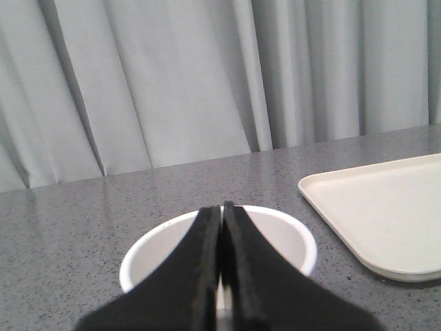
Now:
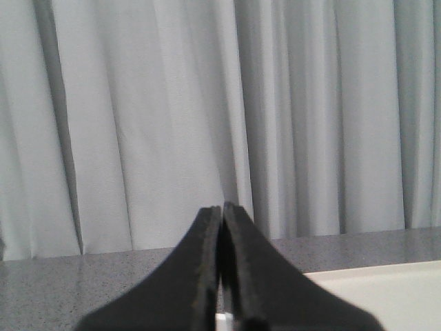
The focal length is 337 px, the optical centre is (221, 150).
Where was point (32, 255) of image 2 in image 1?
[57, 180]
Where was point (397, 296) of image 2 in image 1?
[421, 186]
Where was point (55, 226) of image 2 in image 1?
[73, 151]
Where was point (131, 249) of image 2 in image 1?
[151, 167]
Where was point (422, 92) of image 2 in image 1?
out of view
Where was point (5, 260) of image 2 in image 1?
[31, 187]
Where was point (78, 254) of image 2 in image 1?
[100, 175]
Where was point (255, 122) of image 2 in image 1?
[265, 23]
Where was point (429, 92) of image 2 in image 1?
out of view
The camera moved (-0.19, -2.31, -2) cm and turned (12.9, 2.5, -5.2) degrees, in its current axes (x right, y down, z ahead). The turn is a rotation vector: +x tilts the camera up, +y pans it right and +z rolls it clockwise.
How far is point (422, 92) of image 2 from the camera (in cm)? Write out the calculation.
Match in image 1: out of view, so can't triangulate
Depth: about 68.5 cm
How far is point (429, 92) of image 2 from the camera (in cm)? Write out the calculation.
Match in image 1: out of view, so can't triangulate
Depth: about 68.6 cm
